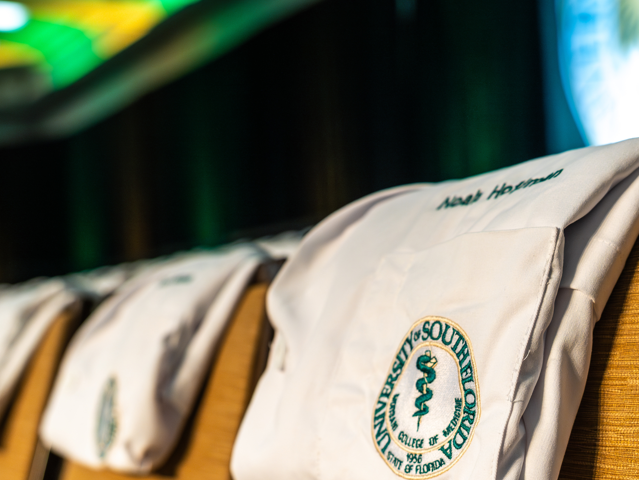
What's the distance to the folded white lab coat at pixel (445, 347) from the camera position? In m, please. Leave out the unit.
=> 0.677
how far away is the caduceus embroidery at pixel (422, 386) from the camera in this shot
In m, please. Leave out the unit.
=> 0.684
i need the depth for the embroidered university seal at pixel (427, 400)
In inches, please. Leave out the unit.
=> 26.6
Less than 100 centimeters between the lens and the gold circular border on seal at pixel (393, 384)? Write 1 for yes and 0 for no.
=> 1
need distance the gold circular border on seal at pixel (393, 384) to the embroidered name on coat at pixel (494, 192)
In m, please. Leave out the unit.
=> 0.124
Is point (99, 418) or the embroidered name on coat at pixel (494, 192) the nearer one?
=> embroidered name on coat at pixel (494, 192)
